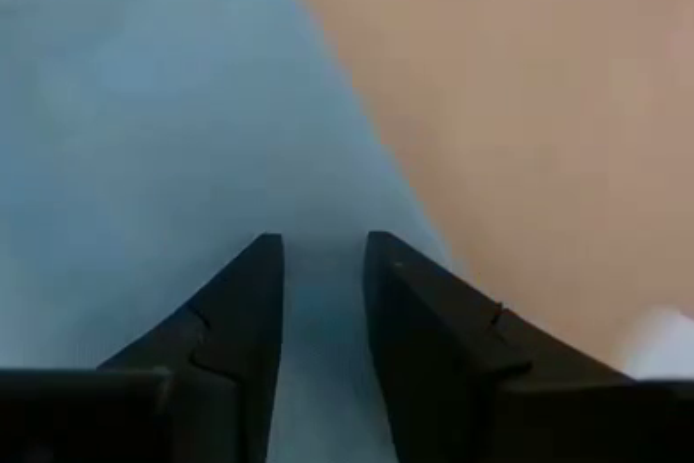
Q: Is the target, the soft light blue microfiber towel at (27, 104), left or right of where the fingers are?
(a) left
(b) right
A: a
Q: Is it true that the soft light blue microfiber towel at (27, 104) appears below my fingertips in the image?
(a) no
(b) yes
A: a
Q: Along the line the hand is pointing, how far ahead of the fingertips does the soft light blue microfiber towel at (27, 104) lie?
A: 2.0cm.
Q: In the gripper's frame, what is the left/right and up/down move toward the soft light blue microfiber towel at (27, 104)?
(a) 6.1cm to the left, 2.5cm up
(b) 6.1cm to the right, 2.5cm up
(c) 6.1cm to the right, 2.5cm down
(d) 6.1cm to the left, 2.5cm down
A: a
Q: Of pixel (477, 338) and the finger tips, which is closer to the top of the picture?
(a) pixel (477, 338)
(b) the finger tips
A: b
